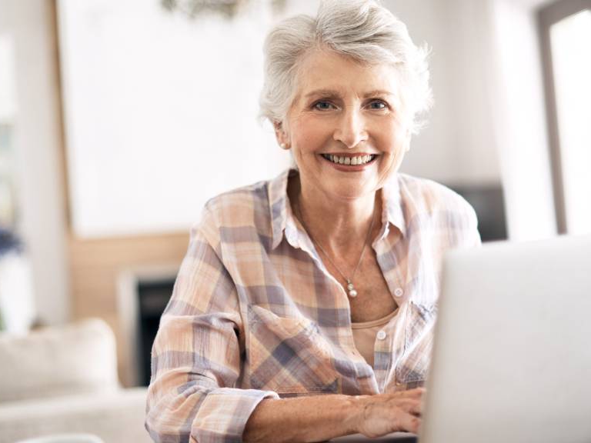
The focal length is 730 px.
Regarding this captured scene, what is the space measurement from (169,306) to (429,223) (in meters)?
0.47

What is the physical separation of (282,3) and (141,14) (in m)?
0.83

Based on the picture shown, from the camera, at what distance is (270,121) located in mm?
1304

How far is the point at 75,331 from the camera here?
160 centimetres

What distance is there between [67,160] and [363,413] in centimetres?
373

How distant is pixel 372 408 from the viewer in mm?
854

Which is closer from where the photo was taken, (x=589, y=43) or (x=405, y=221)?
(x=405, y=221)

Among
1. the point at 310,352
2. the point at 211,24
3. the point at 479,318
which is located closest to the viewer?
the point at 479,318

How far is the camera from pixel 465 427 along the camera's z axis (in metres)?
0.72

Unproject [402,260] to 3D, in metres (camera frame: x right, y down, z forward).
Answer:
(0.18, 0.07, 1.22)

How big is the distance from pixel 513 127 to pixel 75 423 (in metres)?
3.02

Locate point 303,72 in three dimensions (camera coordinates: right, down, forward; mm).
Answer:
(13, -240, 1172)

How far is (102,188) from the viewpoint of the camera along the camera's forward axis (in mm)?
4237

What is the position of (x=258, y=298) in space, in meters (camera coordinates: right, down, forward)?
(-0.06, 0.12, 1.13)

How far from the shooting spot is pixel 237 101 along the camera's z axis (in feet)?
14.2

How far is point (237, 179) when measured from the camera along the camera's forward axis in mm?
4355

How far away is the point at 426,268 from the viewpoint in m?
1.21

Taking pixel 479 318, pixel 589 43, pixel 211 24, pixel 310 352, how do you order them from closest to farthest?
pixel 479 318
pixel 310 352
pixel 589 43
pixel 211 24

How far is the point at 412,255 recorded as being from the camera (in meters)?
1.21

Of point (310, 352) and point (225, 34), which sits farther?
point (225, 34)

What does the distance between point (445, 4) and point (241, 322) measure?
3737 mm

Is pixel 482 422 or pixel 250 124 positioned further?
pixel 250 124

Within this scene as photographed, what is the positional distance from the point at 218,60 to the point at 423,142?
1.37 meters
